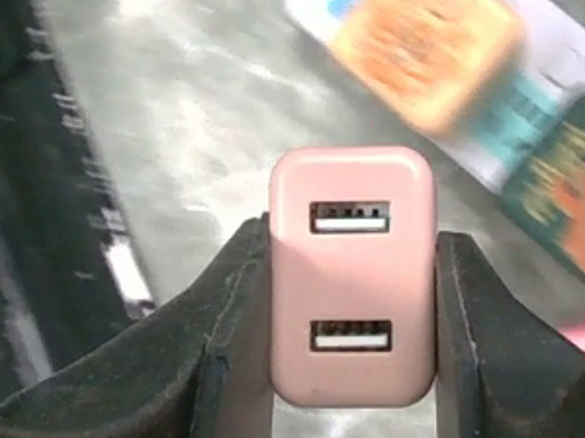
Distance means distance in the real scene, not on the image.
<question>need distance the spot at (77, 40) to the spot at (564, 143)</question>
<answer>0.265 metres</answer>
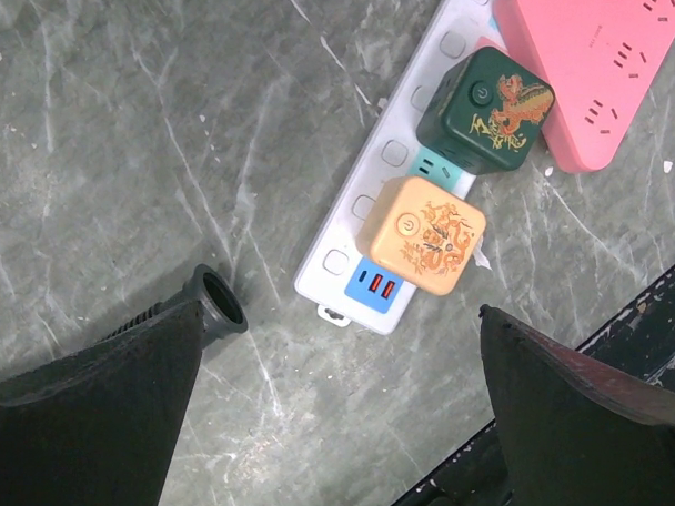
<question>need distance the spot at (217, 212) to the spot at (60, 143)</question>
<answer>0.112 metres</answer>
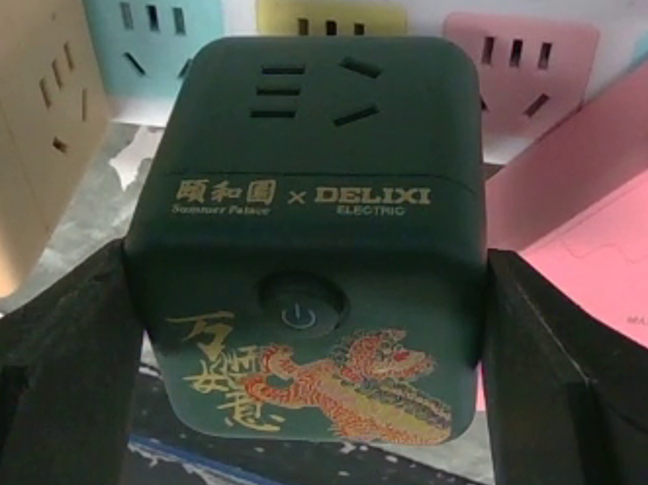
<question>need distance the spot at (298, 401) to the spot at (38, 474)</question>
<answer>0.065 metres</answer>
